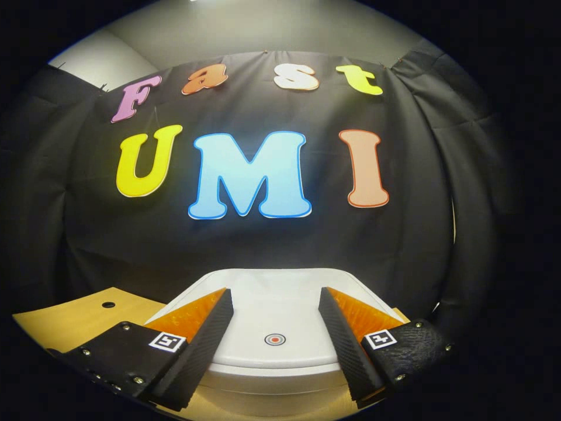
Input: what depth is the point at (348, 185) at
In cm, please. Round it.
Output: 54
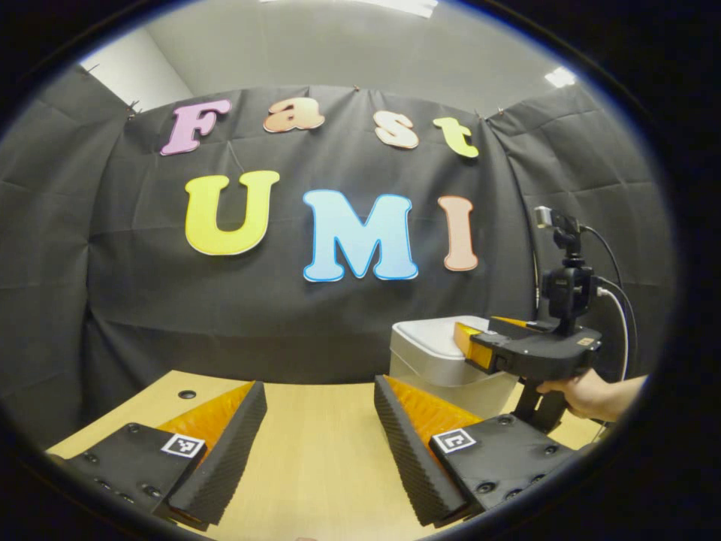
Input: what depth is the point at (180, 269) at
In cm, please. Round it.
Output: 62
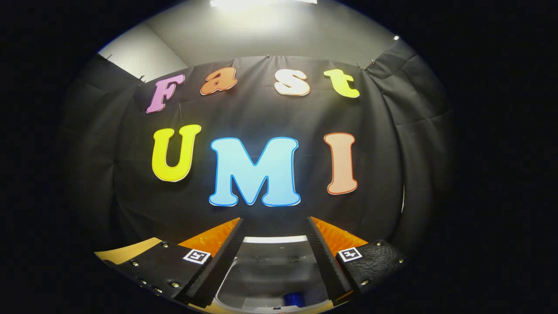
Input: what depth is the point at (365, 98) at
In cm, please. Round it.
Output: 60
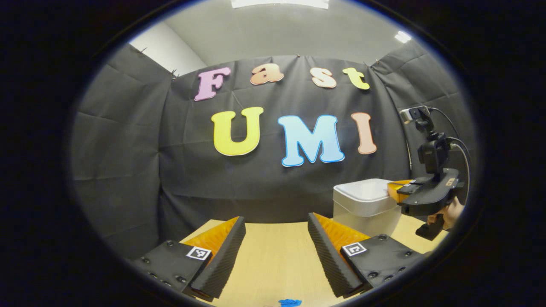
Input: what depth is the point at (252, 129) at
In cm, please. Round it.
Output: 73
